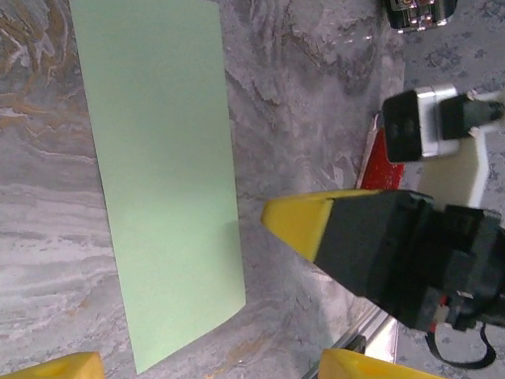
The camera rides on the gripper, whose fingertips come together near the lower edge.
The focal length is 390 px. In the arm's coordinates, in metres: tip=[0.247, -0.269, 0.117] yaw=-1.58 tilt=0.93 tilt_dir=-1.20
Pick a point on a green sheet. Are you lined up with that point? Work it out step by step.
Green sheet: at (150, 46)
Going straight down, the gripper lands at: (11, 288)
Error right in the image ≈ 0.077 m
Error up in the image ≈ 0.110 m
Image right, in the arm's axes = (cos(yaw), sin(yaw)) = (cos(-1.58), sin(-1.58)) = (-0.009, -1.000)
Image up, in the arm's axes = (-sin(yaw), cos(yaw)) = (1.000, -0.009)
Move = error right × image right + error up × image up = 0.077 × (-0.009, -1.000) + 0.110 × (1.000, -0.009) = (0.109, -0.078) m
Target = tip + move = (0.247, -0.269) + (0.109, -0.078) = (0.356, -0.347) m
Distance to move = √(0.109² + (-0.078)²) = 0.134 m
Lined up (within 0.02 m)? 0.134 ≥ 0.02, so no
